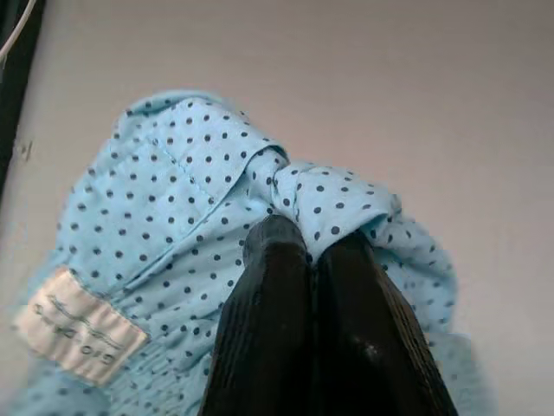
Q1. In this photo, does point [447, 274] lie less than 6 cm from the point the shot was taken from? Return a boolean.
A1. False

